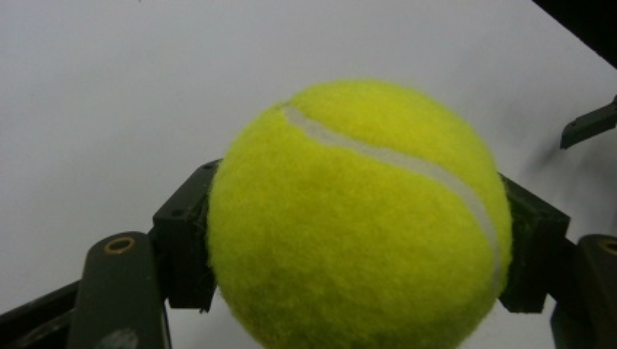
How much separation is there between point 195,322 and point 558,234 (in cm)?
16.8

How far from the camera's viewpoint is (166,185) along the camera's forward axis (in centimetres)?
19.2

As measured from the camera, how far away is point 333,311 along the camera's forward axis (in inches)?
1.84

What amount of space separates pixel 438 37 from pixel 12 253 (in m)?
0.36

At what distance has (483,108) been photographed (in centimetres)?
28.9

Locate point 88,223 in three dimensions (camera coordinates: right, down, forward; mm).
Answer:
(-123, 27, 174)

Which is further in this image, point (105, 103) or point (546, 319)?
point (546, 319)

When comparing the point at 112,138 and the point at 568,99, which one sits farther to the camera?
the point at 568,99

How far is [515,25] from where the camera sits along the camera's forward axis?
0.34 meters

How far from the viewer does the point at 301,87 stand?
0.800 ft

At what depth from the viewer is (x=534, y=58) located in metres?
0.33

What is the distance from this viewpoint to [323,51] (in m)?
0.26

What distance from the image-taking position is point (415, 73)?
0.28 m

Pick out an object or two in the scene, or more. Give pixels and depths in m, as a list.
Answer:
- yellow tennis ball [355, 218]: 0.044 m

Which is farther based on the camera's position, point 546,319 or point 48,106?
point 546,319

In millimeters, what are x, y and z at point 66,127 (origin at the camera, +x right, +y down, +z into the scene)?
(-146, -29, 189)

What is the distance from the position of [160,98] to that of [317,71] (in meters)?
0.12
